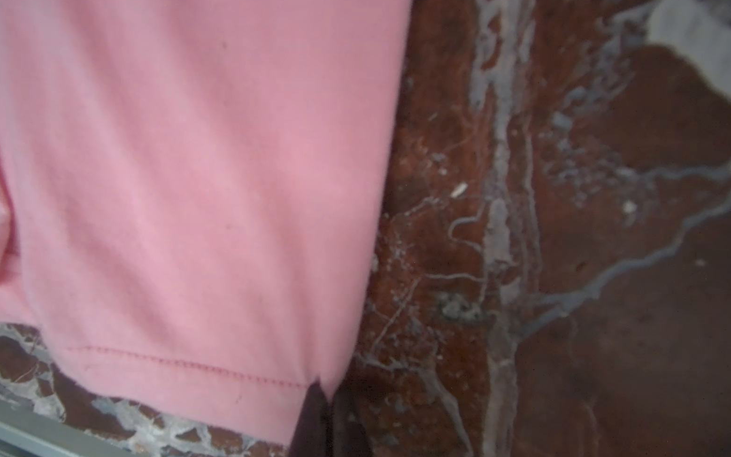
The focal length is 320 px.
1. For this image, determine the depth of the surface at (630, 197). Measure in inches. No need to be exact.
I'd say 3 inches.
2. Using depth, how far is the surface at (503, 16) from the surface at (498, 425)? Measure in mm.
Around 98 millimetres.
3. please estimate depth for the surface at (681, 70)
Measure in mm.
71 millimetres, roughly.
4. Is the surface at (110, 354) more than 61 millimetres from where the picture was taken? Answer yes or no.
Yes.
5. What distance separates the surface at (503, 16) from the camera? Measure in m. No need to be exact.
Looks like 0.07 metres.
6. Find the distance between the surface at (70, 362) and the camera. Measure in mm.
97 millimetres from the camera.
